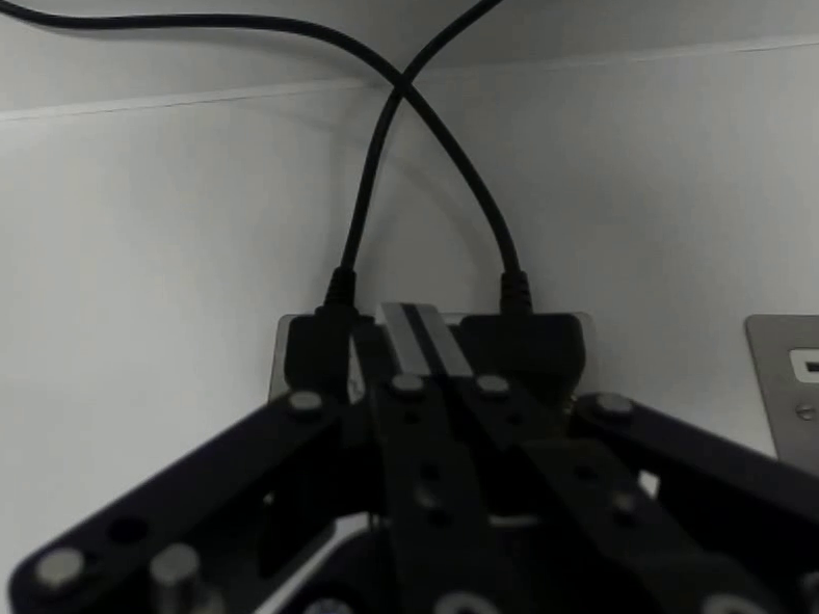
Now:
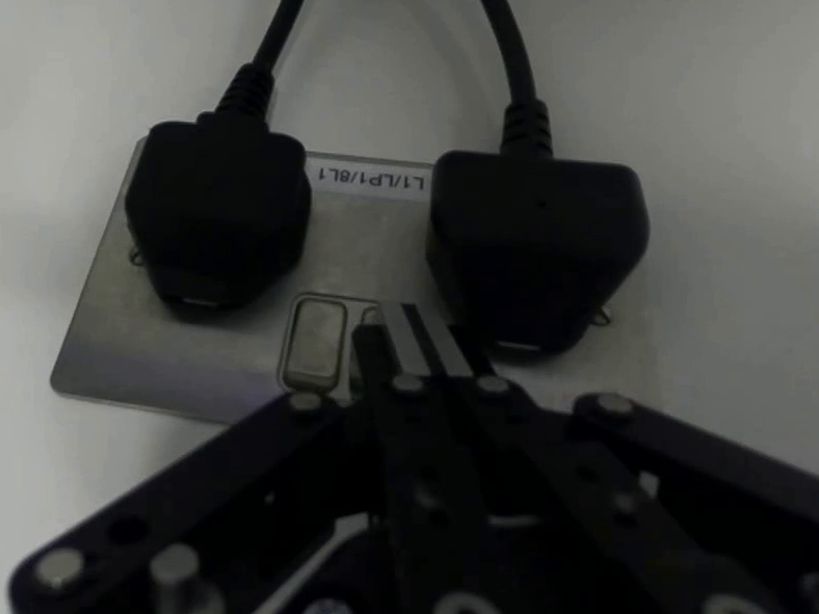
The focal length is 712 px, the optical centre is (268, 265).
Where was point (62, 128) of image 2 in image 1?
[232, 318]
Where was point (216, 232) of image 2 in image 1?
[340, 385]
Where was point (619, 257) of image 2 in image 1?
[571, 373]
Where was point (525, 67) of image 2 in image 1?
[510, 248]
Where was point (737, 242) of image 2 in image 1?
[657, 344]
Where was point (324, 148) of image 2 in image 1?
hidden
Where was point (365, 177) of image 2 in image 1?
hidden
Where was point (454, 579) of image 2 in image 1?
on the gripper
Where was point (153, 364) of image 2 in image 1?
hidden
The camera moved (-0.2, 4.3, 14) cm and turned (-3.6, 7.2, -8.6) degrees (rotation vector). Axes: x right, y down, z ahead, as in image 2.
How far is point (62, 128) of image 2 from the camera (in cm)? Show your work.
Same point in image 1: (232, 318)
Lens distortion: small
With the camera's turn undone = (232, 318) rotated by (3.6, -7.2, 8.6) degrees = (137, 261)
Parallax in y = 261 − 128 = 133 px
Pixels from centre = 261 − 265 = -4 px
Depth = (focal length × move down − pixels from centre × move ahead) ÷ parallax = (712 × 4.3 − (-4) × 14) ÷ 133 = (3061.6 − (-56)) ÷ 133 = 3117.6 ÷ 133 = 23.4 cm
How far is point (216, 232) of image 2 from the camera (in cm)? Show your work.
Same point in image 1: (340, 385)
Lens distortion: small
With the camera's turn undone = (340, 385) rotated by (3.6, -7.2, 8.6) degrees = (235, 342)
Parallax in y = 342 − 232 = 110 px
Pixels from centre = 342 − 265 = 77 px
Depth = (focal length × move down − pixels from centre × move ahead) ÷ parallax = (712 × 4.3 − 77 × 14) ÷ 110 = (3061.6 − 1078) ÷ 110 = 1983.6 ÷ 110 = 18.0 cm
